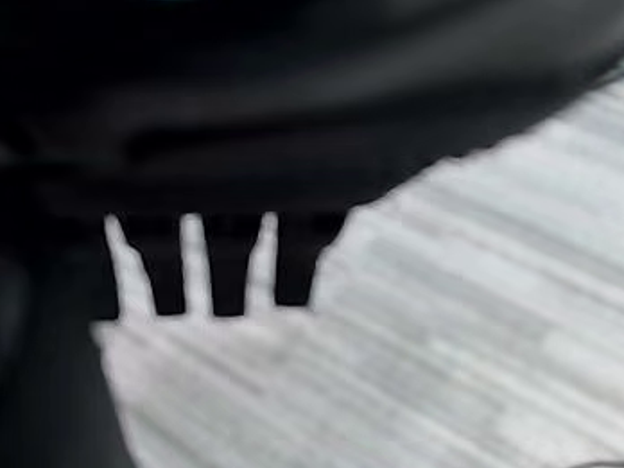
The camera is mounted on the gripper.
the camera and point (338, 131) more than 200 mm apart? Nope.
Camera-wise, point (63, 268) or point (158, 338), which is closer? Point (63, 268).
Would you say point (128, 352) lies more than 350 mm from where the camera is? Yep.
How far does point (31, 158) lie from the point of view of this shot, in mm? 61 mm.
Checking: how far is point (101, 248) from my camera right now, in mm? 86 mm.
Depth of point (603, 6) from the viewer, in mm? 70 mm.
